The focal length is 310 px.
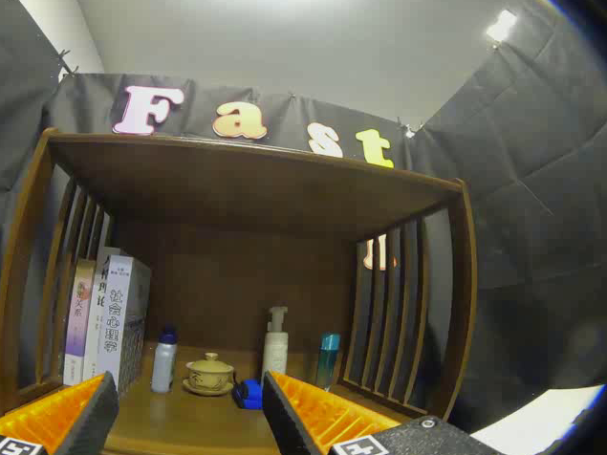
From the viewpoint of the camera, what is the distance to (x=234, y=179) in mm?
402

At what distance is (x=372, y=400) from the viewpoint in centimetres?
49.1

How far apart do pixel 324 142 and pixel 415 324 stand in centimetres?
116.0

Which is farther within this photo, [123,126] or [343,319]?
[123,126]

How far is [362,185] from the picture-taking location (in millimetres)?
421

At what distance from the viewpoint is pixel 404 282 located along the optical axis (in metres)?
0.515

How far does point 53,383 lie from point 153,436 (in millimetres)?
188

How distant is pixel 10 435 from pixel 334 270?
68.1 cm

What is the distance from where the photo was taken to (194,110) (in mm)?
1275

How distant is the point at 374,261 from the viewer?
628mm

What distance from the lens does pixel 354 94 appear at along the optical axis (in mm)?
1879

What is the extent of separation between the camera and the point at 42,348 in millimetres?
267

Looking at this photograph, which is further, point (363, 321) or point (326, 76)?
point (326, 76)

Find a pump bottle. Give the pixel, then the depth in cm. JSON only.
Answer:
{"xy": [275, 343], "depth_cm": 52.9}

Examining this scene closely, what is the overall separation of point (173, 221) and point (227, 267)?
15.4 cm

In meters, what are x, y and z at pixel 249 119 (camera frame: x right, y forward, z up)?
(-0.217, 1.358, 0.574)

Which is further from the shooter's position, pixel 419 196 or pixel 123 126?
pixel 123 126

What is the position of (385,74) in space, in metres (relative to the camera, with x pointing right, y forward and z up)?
(0.648, 1.803, 1.127)

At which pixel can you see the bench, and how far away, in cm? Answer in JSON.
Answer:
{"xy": [181, 427], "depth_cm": 29.7}

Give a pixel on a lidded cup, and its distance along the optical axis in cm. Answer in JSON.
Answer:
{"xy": [209, 374], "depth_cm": 43.9}
